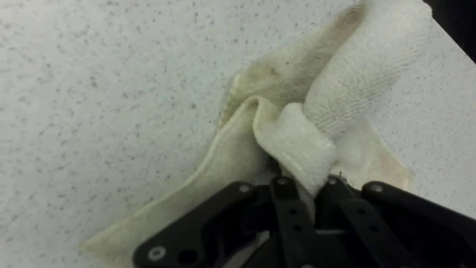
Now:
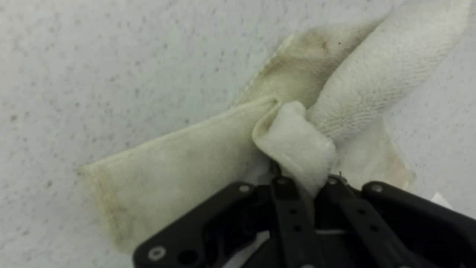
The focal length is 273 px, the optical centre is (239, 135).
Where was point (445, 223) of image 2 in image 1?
on the gripper
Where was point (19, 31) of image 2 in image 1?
out of view
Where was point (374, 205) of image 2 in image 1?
on the gripper
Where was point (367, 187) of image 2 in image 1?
on the gripper
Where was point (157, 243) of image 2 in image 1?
on the gripper
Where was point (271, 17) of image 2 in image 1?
hidden
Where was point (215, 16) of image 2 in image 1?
hidden
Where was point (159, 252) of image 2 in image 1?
on the gripper
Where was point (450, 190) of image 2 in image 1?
out of view
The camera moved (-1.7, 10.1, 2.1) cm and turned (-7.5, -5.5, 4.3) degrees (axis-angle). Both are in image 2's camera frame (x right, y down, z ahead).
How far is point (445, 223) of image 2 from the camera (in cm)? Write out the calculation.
Same point in image 1: it moves with the camera, so can't triangulate
Depth by eye ≈ 9.7 cm
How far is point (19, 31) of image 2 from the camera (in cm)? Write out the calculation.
Same point in image 1: out of view, so can't triangulate
Depth by eye ≈ 11.6 cm
